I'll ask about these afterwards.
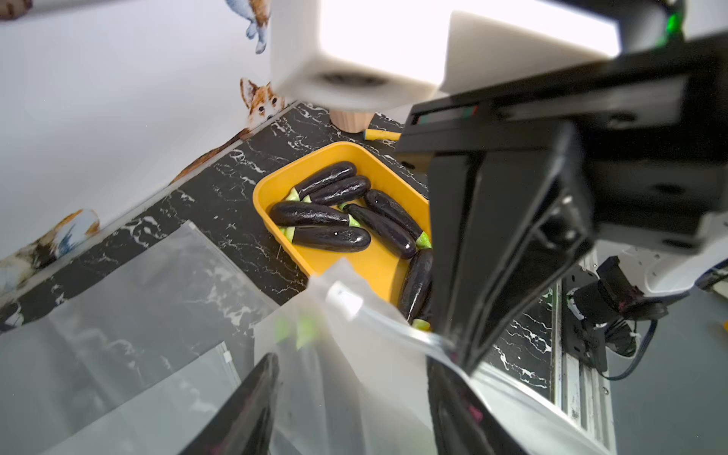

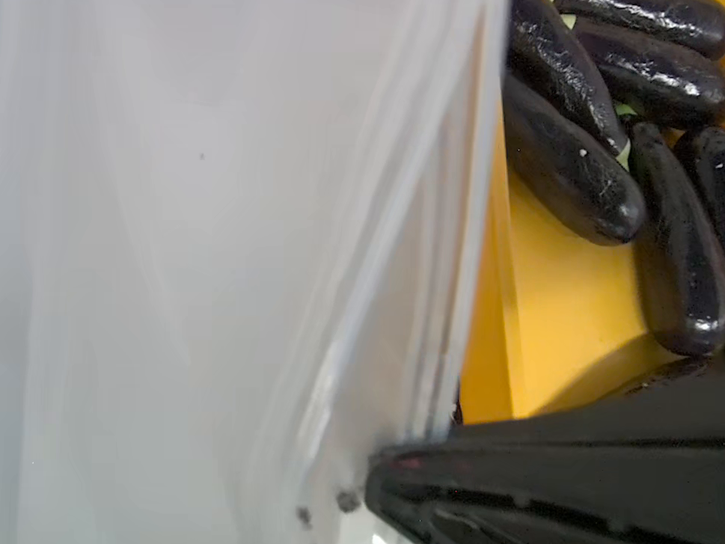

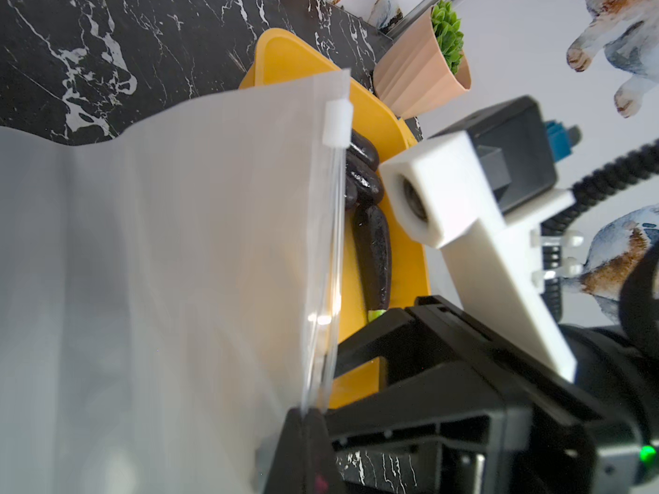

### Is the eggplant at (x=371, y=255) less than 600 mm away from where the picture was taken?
yes

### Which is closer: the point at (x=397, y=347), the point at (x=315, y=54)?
Going with the point at (x=397, y=347).

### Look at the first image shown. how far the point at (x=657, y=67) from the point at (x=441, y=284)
Roughly 74 mm in a straight line.

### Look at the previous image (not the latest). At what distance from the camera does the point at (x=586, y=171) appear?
Roughly 323 mm.

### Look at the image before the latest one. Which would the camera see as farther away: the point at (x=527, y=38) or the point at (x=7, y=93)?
The point at (x=527, y=38), I'd say.

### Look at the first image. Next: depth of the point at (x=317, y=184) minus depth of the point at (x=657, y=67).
425 mm behind.

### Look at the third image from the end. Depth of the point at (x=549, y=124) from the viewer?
Around 72 mm.

